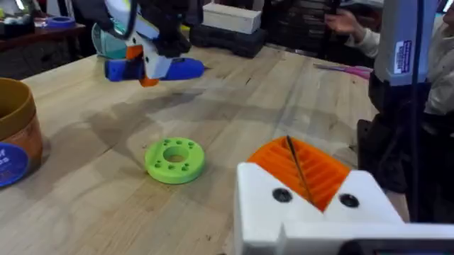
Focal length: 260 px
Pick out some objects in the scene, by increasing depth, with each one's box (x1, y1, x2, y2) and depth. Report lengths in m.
- green round plastic disc: [145, 137, 204, 184]; 0.396 m
- white box: [203, 3, 261, 34]; 0.814 m
- black case: [189, 25, 266, 58]; 0.819 m
- pink scissors: [314, 64, 372, 79]; 0.830 m
- blue tape roll: [47, 16, 76, 28]; 1.158 m

